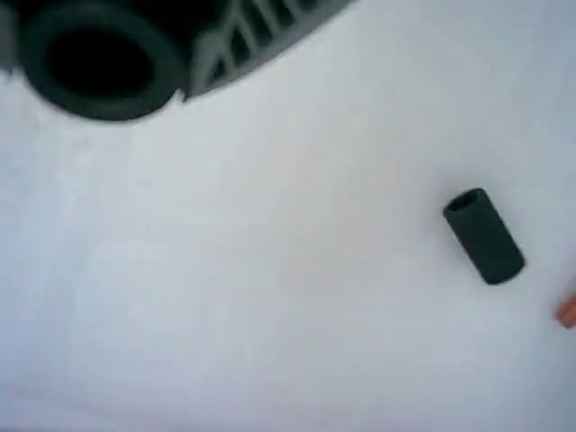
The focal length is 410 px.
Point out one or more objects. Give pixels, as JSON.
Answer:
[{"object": "loose sleeve", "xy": [484, 236]}, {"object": "orange bolt", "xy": [567, 312]}]

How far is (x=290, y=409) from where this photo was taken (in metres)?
0.28
